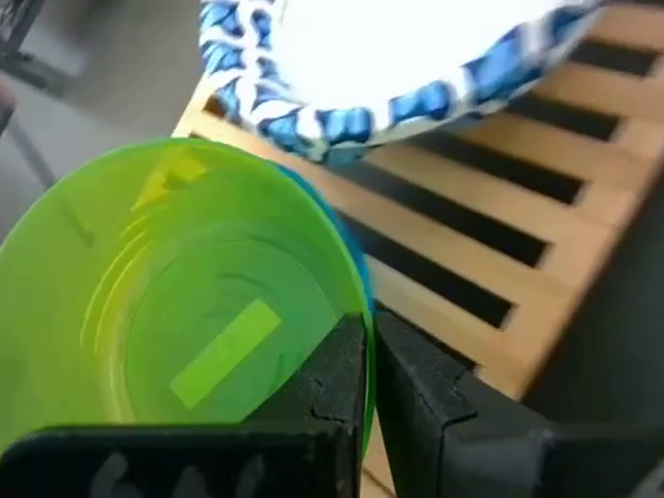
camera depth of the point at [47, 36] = 276cm.
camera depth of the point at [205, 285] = 15cm.
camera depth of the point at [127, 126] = 216cm.
